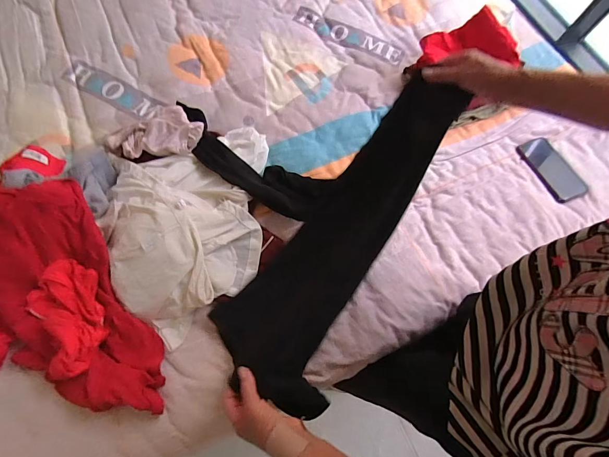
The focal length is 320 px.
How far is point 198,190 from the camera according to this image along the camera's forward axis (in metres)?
0.62

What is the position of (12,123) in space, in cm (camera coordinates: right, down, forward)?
(-64.5, -23.1, 71.6)

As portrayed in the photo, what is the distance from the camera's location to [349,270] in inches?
20.83

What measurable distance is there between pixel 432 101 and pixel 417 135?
60 mm

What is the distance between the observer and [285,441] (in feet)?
1.20

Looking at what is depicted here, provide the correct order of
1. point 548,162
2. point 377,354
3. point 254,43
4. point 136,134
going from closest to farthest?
point 377,354 < point 136,134 < point 548,162 < point 254,43

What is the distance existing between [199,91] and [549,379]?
801 mm

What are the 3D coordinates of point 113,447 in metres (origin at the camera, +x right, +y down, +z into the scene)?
(-0.292, 0.334, 0.496)

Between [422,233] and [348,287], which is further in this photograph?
[422,233]

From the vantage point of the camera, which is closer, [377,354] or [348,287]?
[348,287]

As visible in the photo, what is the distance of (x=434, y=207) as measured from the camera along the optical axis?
699mm

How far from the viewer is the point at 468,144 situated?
30.00 inches

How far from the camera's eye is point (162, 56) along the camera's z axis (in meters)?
0.81

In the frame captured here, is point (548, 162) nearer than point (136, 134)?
No

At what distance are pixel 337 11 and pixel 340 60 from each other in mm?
187

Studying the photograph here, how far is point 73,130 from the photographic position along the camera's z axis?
71.9cm

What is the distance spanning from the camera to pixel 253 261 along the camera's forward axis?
0.62 m

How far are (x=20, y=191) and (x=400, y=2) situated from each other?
991 mm

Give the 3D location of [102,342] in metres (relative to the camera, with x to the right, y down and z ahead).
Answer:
(-0.338, 0.191, 0.542)

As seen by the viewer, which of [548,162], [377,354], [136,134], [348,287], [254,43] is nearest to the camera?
[348,287]

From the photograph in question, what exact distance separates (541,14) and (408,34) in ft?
2.85

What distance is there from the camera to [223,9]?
0.88 m

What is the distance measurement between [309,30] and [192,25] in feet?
0.99
